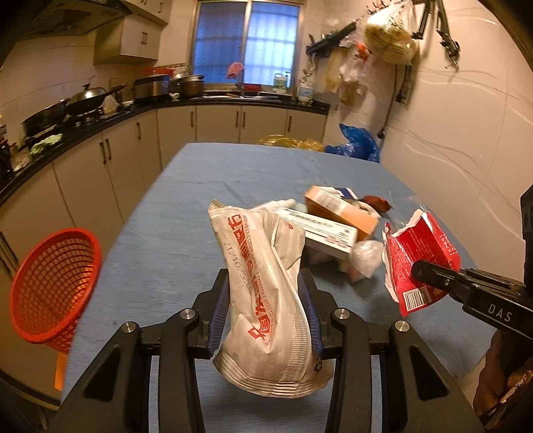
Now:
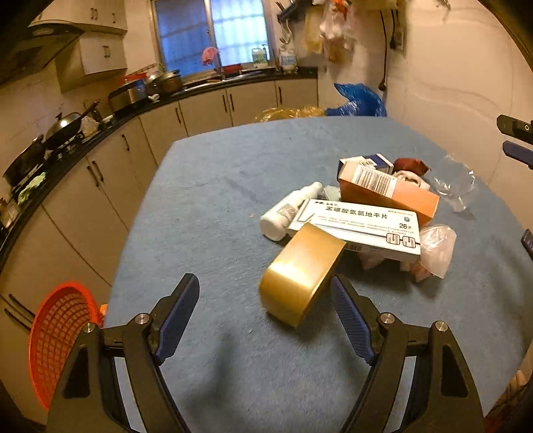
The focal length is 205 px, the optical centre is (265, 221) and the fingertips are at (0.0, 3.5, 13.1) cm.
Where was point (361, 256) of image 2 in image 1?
[308, 252]
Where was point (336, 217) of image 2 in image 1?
[295, 220]
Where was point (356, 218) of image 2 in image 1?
[309, 223]
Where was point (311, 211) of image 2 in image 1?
[278, 213]
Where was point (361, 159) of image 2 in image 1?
[332, 189]
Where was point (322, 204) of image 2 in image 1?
[287, 210]
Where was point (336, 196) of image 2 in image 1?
[303, 210]
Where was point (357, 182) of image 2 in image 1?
[317, 201]
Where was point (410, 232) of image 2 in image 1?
[346, 238]
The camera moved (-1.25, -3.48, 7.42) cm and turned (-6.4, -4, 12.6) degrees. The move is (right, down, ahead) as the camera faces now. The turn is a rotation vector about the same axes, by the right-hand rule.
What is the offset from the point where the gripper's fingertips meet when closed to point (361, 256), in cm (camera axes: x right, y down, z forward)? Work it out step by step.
Same point in image 1: (308, 252)
Lens distortion: small
Corrected for the turn = (308, 252) rotated by (6.4, 4, -12.6) degrees = (326, 218)
Disparity in y = 218 − 256 = -38 px
Pixels from centre = 218 − 221 = -3 px
Depth = (focal length × move down − pixels from centre × move ahead) / disparity = (205 × (-3.48) − (-3) × 7.42) / (-38) = (-713.4 − (-22.26)) / (-38) = -691.14 / (-38) = 18.2 cm
Right of the camera ≈ 9.4 cm
Down from the camera ≈ 3.5 cm
From the fingertips = (right, down, depth) − fingertips = (9.4, 3.5, 18.2) − (0.0, 3.5, 13.1) = (9.4, 0.0, 5.1) cm
If I closed now, would that point be between the fingertips? no
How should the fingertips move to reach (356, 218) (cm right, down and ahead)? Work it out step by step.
Same point in image 1: (309, 223)
Lens distortion: too large to triangulate
Estimated depth ≈ 16.0 cm
Right of the camera ≈ 7.7 cm
Down from the camera ≈ -0.2 cm
From the fingertips = (right, down, depth) − fingertips = (7.7, -0.2, 16.0) − (0.0, 3.5, 13.1) = (7.7, -3.7, 2.9) cm
If I closed now, would that point be between the fingertips? no
